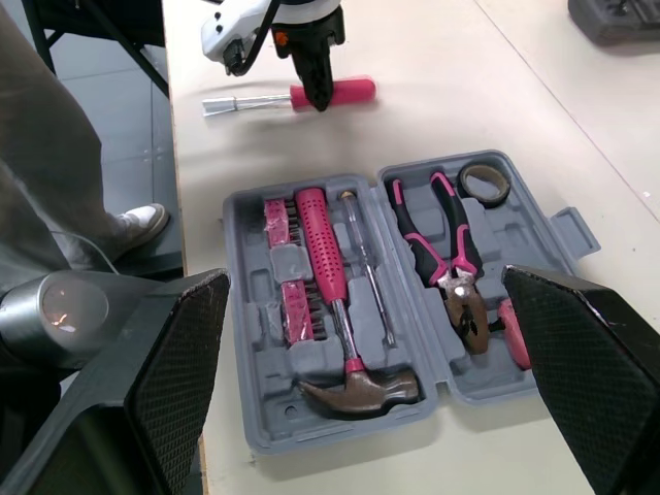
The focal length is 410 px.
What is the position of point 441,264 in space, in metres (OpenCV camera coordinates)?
(0.081, 0.012, 0.295)

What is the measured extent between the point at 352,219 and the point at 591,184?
0.222 metres

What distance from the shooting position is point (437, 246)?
1.040 feet

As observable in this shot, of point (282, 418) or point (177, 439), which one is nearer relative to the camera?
point (177, 439)

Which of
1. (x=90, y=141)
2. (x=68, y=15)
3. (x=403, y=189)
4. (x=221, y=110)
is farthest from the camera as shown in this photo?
(x=68, y=15)

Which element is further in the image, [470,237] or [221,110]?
[221,110]

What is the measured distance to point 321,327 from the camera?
28.0 cm

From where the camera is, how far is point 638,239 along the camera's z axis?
32.6 centimetres

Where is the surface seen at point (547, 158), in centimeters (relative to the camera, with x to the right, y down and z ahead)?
(20.2, -8.5, 37.3)

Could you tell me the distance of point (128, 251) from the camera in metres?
1.088

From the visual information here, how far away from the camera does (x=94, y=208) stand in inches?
36.00

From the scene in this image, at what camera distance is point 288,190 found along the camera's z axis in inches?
13.14

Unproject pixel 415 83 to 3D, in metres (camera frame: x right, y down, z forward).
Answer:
(0.090, -0.179, 0.431)

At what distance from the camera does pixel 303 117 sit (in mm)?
406

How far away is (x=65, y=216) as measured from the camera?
2.819 feet

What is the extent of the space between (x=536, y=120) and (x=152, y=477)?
446 mm

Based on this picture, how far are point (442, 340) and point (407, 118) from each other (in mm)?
234

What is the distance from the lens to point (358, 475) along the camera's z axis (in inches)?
9.52

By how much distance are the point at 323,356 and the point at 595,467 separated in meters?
0.204

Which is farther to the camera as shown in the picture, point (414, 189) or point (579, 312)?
point (414, 189)

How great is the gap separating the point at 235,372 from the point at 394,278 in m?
0.129

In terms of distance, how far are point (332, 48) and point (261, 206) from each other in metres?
0.239

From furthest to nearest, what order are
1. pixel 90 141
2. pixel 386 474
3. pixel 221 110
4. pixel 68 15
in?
1. pixel 68 15
2. pixel 90 141
3. pixel 221 110
4. pixel 386 474
